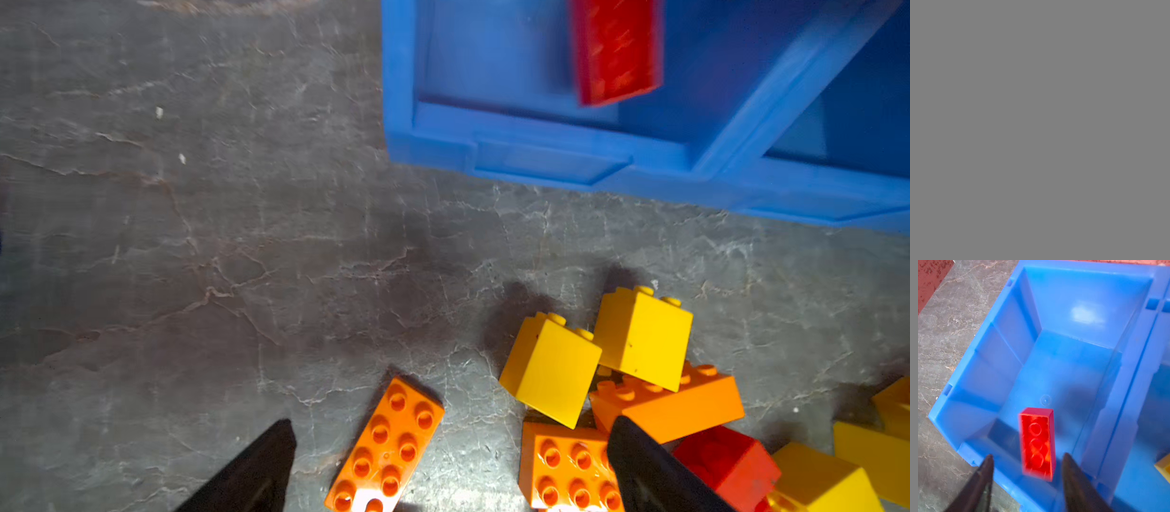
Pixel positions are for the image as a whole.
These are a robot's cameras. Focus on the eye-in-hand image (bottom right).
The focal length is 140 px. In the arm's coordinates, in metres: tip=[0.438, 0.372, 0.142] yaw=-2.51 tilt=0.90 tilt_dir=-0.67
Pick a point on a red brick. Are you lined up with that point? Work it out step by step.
Red brick: at (1037, 444)
Where the gripper would land if lowered vertically: (1043, 456)
Gap right in the image ≈ -0.005 m
Gap up in the image ≈ 0.011 m
Image right, in the arm's axes = (cos(yaw), sin(yaw)) = (cos(-2.51), sin(-2.51)) = (-0.807, -0.590)
Image up, in the arm's axes = (-sin(yaw), cos(yaw)) = (0.590, -0.807)
Move = gap right · image right + gap up · image up = -0.005 · (-0.807, -0.590) + 0.011 · (0.590, -0.807) = (0.011, -0.006) m
Goal = tip + move = (0.438, 0.372) + (0.011, -0.006) = (0.449, 0.366) m
Length of the move = √(0.011² + (-0.006)²) = 0.013 m
Lined up (within 0.02 m)? 0.013 < 0.02, so yes
